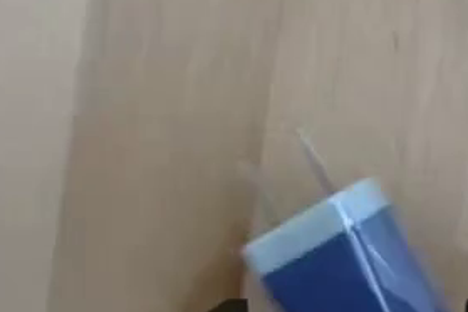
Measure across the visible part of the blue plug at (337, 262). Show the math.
True size: about 2.7 cm
Opposite edges: (270, 301), (398, 227)
Apparent size = sqrt((398 - 270)^2 + (301 - 227)^2) = 148 px
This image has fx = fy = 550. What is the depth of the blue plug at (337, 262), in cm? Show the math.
Distance = focal length * true size / apparent size = 550 * 2.7 / 148 = 10.0 cm
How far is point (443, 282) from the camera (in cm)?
12.2
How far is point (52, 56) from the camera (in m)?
0.127
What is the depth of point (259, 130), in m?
0.124
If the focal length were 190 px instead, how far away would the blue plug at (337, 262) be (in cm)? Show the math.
Distance = focal length * true size / apparent size = 190 * 2.7 / 148 = 3.5 cm
